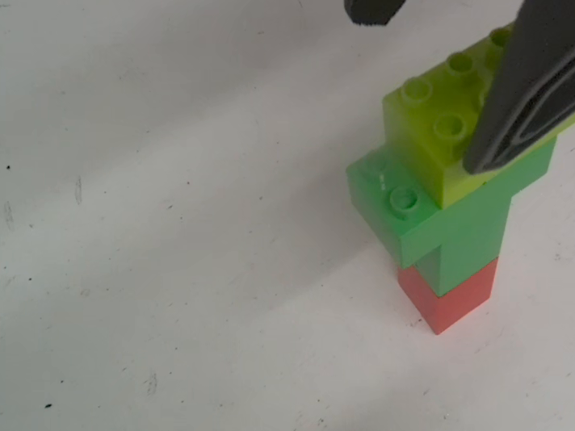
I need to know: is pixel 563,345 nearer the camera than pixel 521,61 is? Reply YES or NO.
NO
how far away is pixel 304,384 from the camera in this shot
0.242m from the camera.
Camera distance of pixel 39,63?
Pixel 39,63 sits about 0.394m away.
